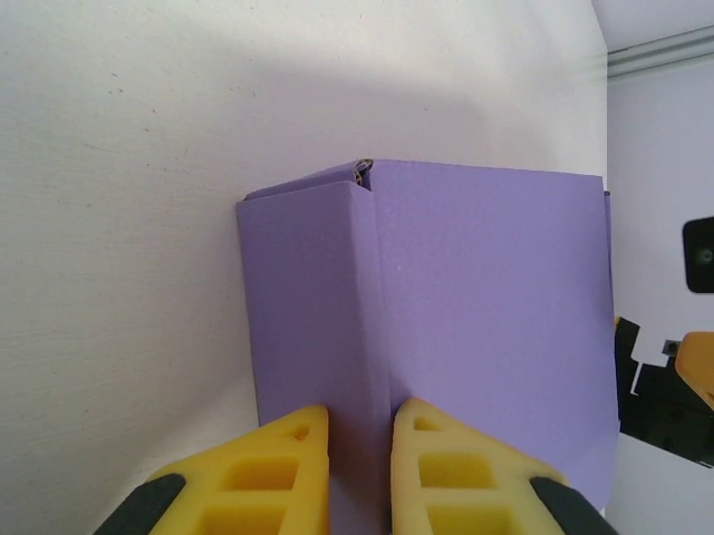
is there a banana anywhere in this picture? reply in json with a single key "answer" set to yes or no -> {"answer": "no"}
What is the distance between the camera and the paper box at (491, 323)? No need to be exact. Reply in plain English. -> The paper box at (491, 323) sits 11 cm from the camera.
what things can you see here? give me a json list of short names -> ["purple cardboard box", "yellow gripper fingers", "white surface", "black and orange-yellow parts at the right edge"]
what depth is pixel (700, 172) at
No need to be exact. Reply in plain English. -> Measured from the camera, pixel (700, 172) is 59 cm away.
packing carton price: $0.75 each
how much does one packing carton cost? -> $0.75 each
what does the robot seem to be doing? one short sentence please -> it looks like the gripper is reaching for a purple box, maybe to pick it up or move it.
